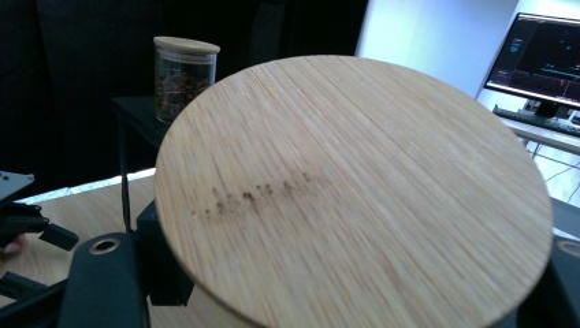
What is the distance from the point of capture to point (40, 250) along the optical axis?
0.408m

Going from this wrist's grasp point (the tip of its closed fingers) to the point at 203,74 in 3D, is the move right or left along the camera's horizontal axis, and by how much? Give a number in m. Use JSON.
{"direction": "left", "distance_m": 0.101}

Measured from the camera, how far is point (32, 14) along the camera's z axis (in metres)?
0.923

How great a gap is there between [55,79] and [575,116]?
7.449ft

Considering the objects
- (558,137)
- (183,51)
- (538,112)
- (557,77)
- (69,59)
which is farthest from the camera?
(538,112)

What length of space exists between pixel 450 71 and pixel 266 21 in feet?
3.264

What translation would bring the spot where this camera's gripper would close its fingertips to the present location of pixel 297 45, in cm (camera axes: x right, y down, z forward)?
(3.5, -62.7, 145.1)

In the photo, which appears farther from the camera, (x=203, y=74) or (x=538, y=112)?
(x=538, y=112)

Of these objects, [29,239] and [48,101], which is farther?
[48,101]

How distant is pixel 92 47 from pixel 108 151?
16.59 inches

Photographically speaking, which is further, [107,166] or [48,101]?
[107,166]

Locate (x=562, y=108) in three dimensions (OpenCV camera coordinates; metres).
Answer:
(1.360, -0.273, 1.467)

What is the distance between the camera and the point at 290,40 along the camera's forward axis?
4.999 feet

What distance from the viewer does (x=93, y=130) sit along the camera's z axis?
1187 mm

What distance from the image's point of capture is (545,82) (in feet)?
4.635

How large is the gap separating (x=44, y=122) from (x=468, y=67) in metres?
1.879

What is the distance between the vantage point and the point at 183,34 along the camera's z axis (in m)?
1.274

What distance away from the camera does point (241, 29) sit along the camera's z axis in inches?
58.06

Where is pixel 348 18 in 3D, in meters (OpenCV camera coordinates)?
(0.318, -0.783, 1.598)

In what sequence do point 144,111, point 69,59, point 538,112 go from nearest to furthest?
point 144,111 → point 69,59 → point 538,112

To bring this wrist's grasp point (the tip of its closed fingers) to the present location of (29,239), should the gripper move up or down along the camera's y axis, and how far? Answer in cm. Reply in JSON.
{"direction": "down", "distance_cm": 10.2}

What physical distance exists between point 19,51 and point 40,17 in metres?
0.126

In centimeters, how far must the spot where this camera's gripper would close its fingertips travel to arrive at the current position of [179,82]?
24.9

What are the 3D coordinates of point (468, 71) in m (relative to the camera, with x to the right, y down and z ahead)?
(0.918, -0.470, 1.510)

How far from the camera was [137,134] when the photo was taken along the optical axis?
1.327 metres

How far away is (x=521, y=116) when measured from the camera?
4.541 ft

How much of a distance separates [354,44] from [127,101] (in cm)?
153.0
